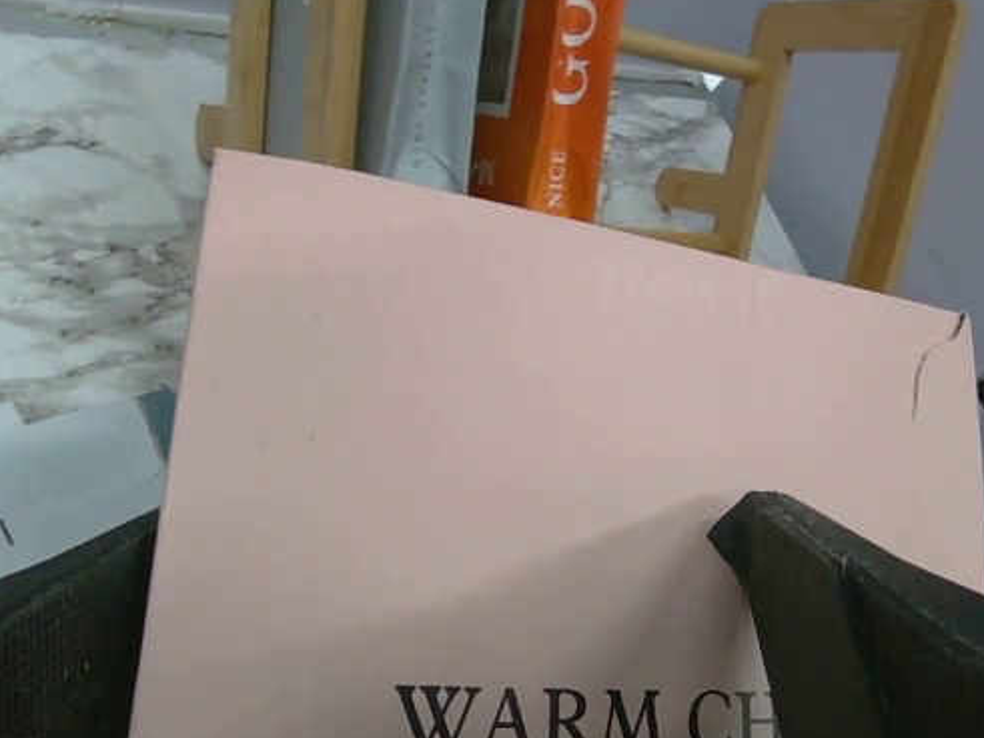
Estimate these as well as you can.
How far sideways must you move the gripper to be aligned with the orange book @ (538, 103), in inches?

0.6 inches to the right

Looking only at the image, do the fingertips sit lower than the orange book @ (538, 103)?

yep

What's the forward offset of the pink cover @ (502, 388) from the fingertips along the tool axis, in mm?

8 millimeters

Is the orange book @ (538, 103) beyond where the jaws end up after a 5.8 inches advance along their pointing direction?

yep

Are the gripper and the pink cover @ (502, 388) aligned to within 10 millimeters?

nope

